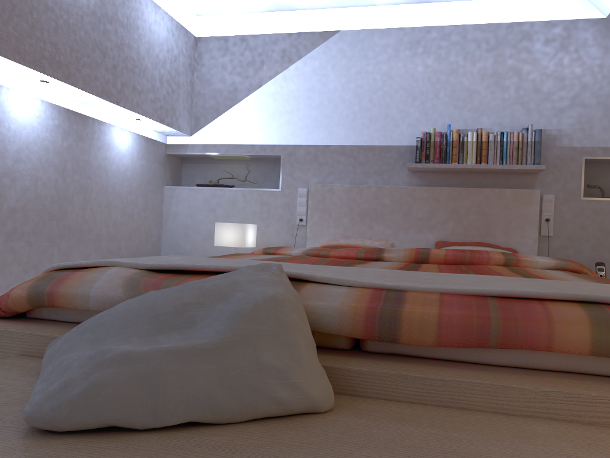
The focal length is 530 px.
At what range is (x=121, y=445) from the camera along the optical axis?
0.73 m

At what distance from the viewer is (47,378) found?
0.82m

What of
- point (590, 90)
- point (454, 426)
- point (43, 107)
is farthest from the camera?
point (590, 90)

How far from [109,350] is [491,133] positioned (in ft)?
11.6

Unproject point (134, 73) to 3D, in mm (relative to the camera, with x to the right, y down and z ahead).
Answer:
(-1149, -1052, 3568)

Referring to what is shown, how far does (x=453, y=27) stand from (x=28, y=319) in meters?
3.58

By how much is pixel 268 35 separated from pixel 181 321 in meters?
3.74

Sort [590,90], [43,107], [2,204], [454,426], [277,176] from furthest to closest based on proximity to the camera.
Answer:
[277,176], [590,90], [43,107], [2,204], [454,426]

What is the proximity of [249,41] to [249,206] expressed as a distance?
1.34 metres

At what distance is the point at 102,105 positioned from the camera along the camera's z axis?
3.43 m

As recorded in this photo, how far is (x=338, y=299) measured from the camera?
115 cm

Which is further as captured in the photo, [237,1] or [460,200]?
[237,1]

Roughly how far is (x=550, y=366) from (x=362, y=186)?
9.74 feet

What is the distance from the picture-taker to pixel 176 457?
702 mm

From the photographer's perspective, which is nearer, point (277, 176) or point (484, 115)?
point (484, 115)

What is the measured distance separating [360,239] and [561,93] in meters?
1.75

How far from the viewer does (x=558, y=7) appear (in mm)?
3746

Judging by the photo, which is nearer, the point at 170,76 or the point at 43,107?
the point at 43,107

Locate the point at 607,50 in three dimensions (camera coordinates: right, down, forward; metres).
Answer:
(2.10, -1.23, 3.66)

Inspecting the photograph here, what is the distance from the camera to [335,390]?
1.02m

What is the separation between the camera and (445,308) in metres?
1.11

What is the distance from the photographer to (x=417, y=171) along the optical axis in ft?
13.0

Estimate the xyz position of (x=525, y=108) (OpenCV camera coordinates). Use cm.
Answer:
(158, -86, 378)
